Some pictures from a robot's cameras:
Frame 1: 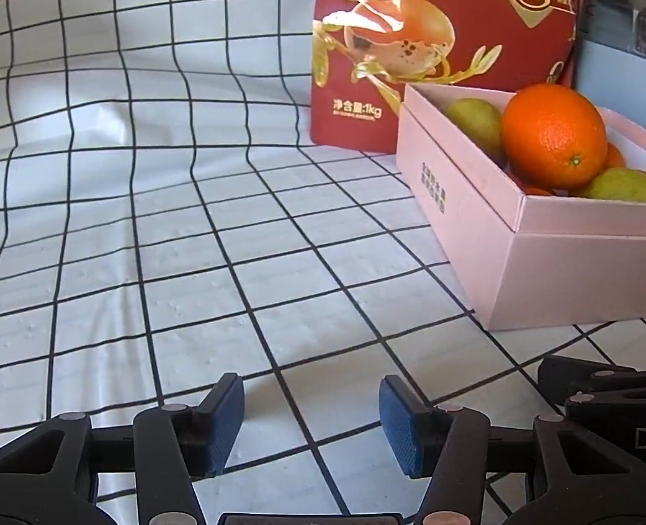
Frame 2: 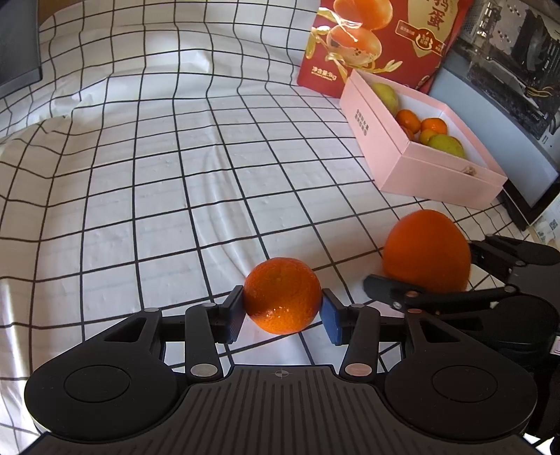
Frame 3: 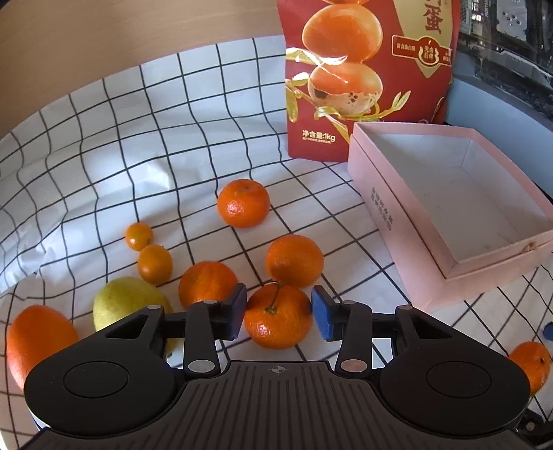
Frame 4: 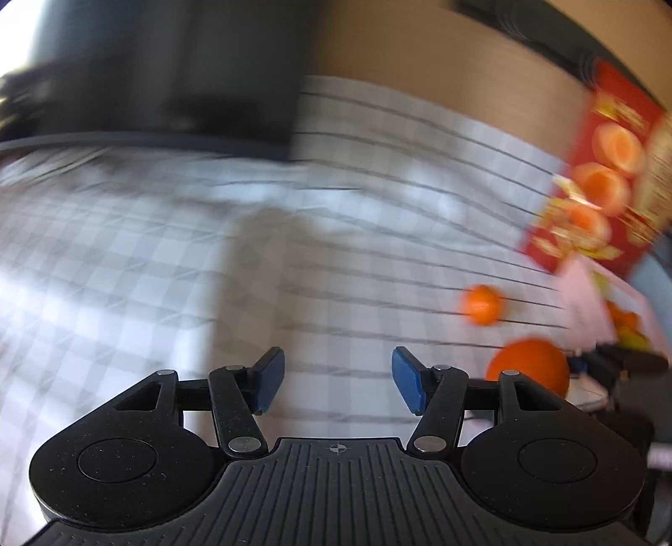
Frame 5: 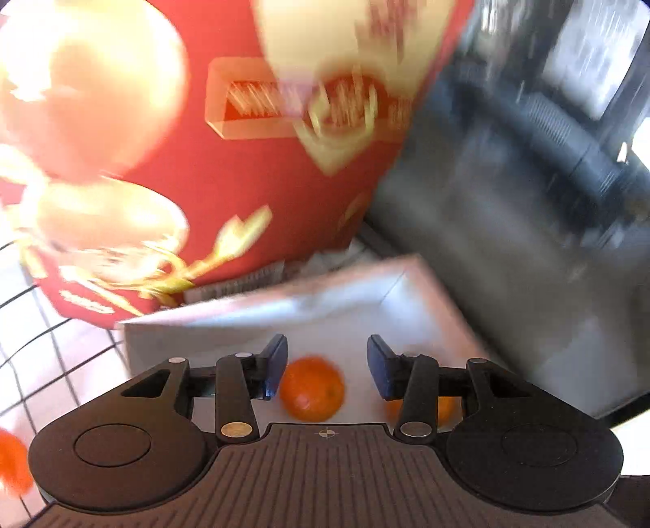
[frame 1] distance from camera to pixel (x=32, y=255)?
9.8 inches.
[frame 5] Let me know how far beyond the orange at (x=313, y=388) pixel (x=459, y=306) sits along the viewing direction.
3.2 inches.
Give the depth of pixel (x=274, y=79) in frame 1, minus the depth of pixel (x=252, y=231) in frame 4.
4.8 inches.
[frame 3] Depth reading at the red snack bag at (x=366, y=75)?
9.5 inches.
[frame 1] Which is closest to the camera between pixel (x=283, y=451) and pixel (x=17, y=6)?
Pixel (x=283, y=451).
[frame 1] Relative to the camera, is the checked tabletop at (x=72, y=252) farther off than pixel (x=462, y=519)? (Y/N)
Y.
